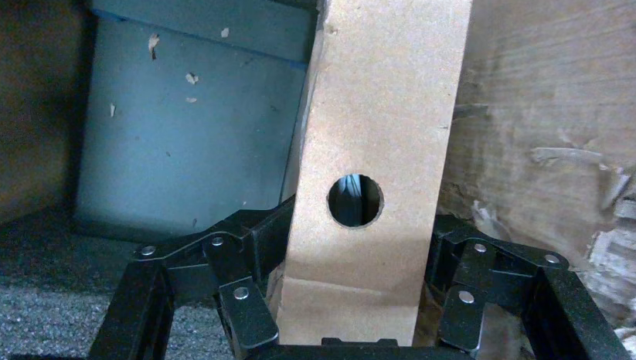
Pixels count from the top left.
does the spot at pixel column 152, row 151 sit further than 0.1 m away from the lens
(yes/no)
yes
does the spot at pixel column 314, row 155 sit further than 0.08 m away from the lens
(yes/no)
yes
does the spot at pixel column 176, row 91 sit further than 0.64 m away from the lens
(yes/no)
no
